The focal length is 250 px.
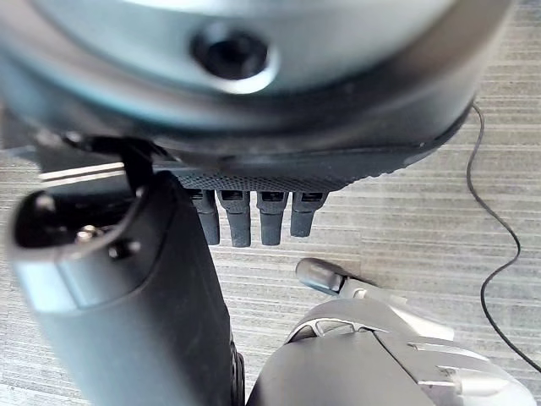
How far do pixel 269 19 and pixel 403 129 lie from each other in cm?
4.1

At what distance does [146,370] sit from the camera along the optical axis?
0.171 ft

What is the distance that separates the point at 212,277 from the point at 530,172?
83.2 centimetres

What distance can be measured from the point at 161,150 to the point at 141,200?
0.040 ft

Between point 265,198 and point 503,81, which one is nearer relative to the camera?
point 265,198

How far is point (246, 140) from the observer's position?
56mm

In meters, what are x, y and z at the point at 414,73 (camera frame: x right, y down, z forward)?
(0.029, -0.028, 0.051)

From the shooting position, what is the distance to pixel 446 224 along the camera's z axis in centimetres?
62.2

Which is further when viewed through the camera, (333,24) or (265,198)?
(265,198)

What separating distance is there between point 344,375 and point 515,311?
0.740 meters

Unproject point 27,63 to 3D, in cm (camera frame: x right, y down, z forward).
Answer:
(-3.7, -2.3, 3.9)

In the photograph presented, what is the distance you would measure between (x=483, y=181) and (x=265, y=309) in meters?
0.632

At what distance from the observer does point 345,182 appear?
90 millimetres

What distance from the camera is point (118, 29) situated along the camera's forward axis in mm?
39

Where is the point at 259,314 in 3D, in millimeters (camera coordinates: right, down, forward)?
(-29, 280, 697)

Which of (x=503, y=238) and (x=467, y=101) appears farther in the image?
(x=503, y=238)

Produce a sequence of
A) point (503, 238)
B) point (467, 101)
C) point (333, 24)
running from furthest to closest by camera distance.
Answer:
point (503, 238) → point (467, 101) → point (333, 24)

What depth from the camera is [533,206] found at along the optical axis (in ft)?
1.919

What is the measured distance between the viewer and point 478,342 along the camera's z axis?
1.934ft

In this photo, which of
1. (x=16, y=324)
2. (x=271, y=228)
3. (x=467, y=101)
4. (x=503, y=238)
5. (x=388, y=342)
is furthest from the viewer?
(x=16, y=324)

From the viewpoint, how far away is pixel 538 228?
576 millimetres

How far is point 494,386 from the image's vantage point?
0.287ft

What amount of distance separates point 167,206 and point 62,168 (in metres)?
0.020
